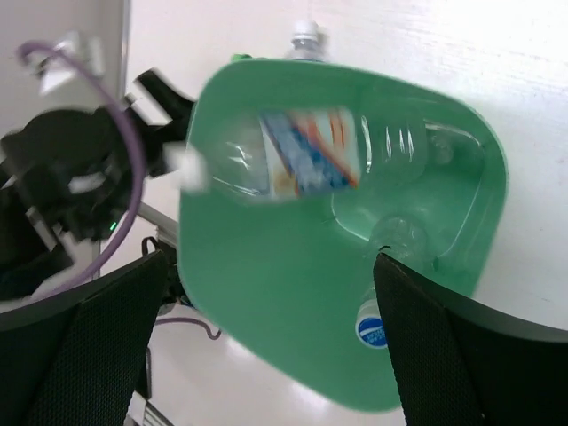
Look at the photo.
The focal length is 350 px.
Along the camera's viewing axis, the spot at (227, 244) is 321 mm out.
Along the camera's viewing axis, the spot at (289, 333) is 288 mm out.
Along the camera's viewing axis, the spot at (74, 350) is 84 mm out.
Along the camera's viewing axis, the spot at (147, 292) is 129 mm out.
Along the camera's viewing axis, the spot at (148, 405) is 910 mm out.
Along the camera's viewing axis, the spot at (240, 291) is 313 mm out.
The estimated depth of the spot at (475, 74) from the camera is 363 mm.
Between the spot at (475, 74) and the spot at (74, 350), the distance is 419 mm.
